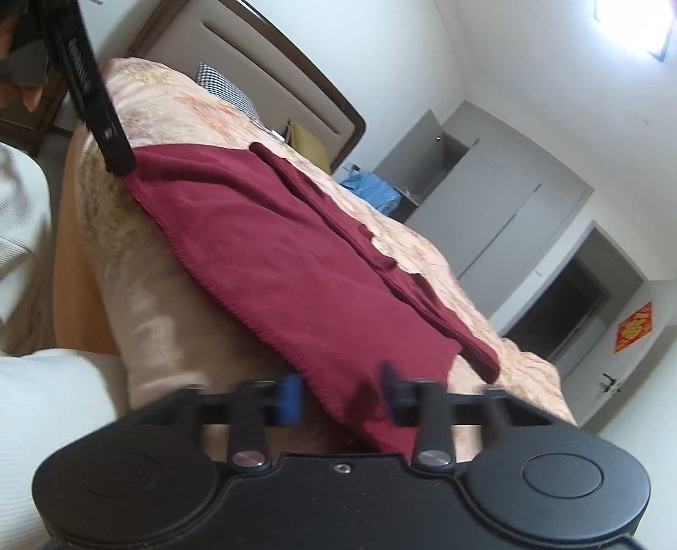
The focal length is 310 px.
Depth reading at the point at (544, 320)?
=> 3.78 metres
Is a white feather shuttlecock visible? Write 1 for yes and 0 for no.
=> 0
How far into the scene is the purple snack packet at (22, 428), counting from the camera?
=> no purple snack packet visible
The dark red shirt at (275, 253) is how far from the camera?
=> 0.23 metres
I want to know how far the point at (525, 146) is from the camera.
=> 2.68 metres
